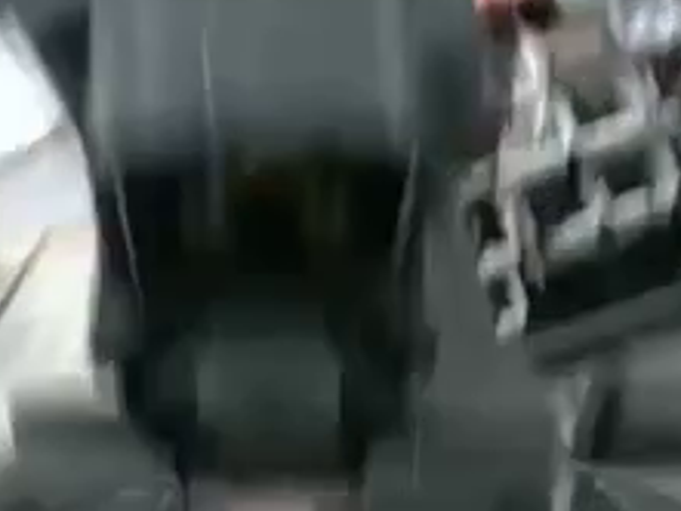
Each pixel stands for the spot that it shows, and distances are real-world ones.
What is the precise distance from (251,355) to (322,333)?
0.013 m

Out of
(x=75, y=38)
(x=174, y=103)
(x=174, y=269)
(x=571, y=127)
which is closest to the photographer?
(x=174, y=103)

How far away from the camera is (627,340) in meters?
2.189

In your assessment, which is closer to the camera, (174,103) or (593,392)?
(174,103)

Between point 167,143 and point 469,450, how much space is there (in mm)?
73

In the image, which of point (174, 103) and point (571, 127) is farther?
point (571, 127)

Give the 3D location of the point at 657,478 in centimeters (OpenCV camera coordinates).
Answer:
(5.4, 3.9, 17.2)

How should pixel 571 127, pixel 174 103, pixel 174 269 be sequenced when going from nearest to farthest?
pixel 174 103, pixel 174 269, pixel 571 127

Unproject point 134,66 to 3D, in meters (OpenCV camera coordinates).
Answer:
(-0.031, -0.028, 0.147)

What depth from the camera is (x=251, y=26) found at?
147mm

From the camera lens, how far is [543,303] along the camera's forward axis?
2.183m

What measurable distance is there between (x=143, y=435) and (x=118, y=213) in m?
0.043

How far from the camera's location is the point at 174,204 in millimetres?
153

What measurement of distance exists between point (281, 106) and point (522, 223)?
1.987 metres

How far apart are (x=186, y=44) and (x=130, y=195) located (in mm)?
24

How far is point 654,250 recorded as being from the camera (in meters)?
2.174

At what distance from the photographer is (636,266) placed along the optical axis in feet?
7.144

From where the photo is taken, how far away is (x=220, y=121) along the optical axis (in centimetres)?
14.4

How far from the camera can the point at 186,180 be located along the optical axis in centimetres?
14.9

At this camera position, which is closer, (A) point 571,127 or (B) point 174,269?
(B) point 174,269

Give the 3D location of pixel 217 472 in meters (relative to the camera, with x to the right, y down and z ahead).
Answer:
(-0.022, 0.039, 0.173)

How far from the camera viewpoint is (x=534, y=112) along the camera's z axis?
6.796 ft

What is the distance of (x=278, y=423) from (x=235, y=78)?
6.2cm
